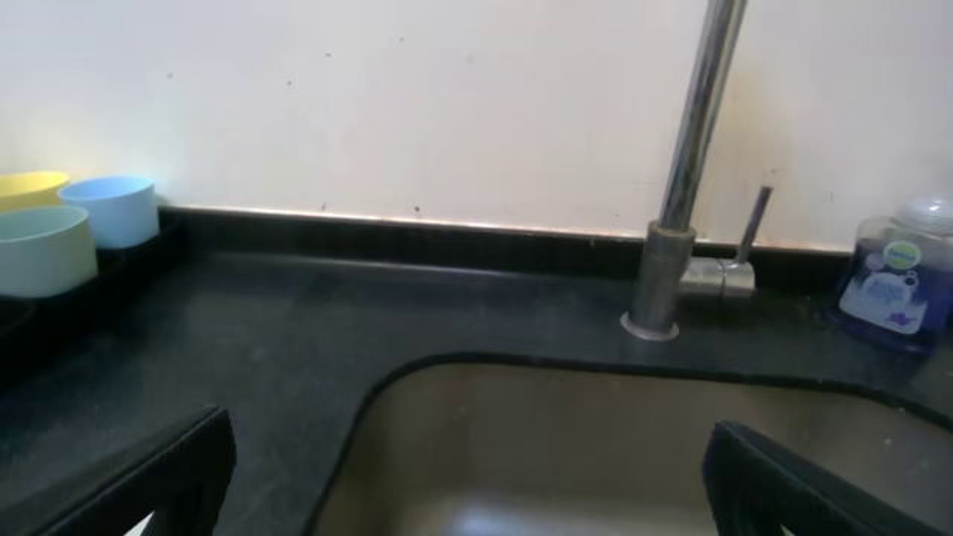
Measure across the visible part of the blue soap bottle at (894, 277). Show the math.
Actual size ≈ 11.4 cm
Opposite edges: (894, 215), (894, 347)
Apparent size = 347 − 215 = 132 px
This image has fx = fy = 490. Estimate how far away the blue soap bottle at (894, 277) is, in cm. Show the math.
Distance = focal length × actual size / apparent size = 490 × 11.4 / 132 = 42.3 cm
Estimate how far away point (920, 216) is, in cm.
38.5
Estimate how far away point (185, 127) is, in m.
0.510
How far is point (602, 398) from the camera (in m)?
0.374
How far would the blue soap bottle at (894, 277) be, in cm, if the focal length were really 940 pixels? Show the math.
Distance = focal length × actual size / apparent size = 940 × 11.4 / 132 = 81.2 cm
